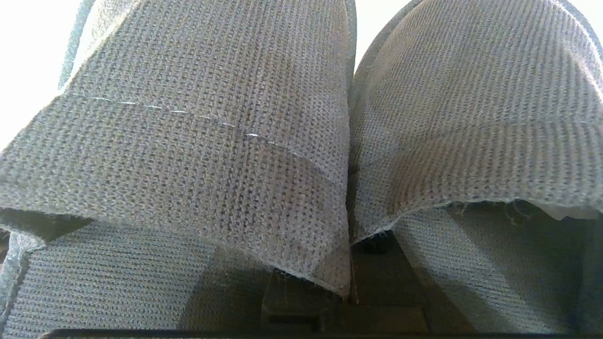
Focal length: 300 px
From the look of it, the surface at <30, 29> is 0.374 metres from the camera.
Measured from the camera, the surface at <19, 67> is 0.393 metres away.
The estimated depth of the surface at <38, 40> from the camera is 0.378 metres.
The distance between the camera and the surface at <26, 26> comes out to 0.373 metres.
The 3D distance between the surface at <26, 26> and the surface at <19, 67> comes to 0.056 metres.
